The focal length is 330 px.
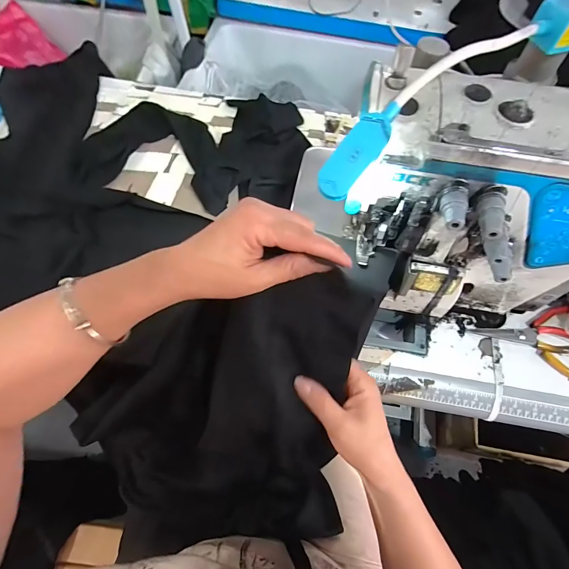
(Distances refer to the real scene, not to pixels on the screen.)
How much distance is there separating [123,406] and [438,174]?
442 mm

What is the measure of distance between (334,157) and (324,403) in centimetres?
21.2

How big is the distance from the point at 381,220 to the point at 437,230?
0.193 feet

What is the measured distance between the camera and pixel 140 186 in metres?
0.562

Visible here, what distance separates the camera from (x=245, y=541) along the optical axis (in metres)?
0.408

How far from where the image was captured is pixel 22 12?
93.4 centimetres

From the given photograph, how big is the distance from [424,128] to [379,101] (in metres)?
0.047

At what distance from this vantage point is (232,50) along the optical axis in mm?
920

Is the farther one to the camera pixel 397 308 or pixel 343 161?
pixel 397 308

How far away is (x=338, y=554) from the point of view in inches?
16.14

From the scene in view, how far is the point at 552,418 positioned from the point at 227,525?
0.450 m

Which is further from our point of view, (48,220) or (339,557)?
(48,220)

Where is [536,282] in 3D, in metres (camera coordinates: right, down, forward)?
(0.308, -0.001, 0.382)

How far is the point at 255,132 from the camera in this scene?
23.99 inches

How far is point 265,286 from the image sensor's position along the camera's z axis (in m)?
0.246

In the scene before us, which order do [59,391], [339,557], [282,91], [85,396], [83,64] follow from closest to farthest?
[59,391], [339,557], [85,396], [83,64], [282,91]

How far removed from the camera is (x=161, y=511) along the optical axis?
0.439m

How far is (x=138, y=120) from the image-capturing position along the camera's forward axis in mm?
622

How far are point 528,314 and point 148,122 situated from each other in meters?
0.698

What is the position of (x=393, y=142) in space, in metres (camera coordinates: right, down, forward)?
(0.095, -0.121, 0.286)

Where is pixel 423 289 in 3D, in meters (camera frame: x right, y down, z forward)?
(0.170, 0.007, 0.388)

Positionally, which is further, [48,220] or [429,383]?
[48,220]

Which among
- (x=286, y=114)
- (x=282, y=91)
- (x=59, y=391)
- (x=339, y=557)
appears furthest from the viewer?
(x=282, y=91)
